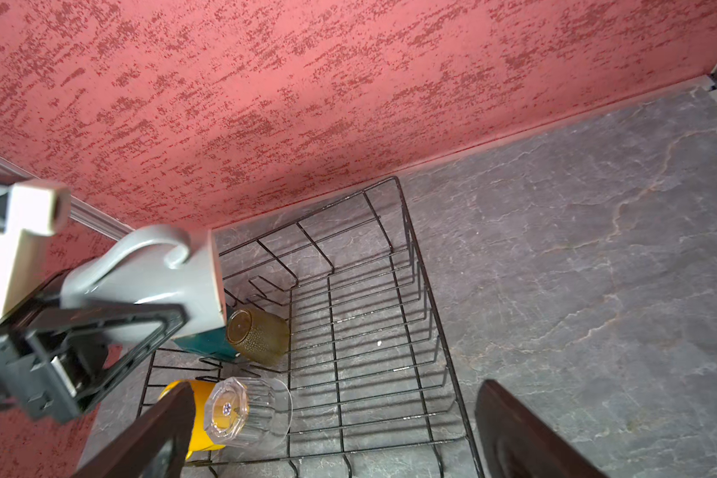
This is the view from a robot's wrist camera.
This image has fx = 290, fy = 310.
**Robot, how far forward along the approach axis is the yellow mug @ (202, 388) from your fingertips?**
Roughly 207 millimeters ahead of the tips.

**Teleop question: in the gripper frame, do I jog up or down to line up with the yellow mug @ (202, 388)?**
You'd move down.

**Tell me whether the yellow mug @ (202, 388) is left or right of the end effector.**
Confirmed: left.

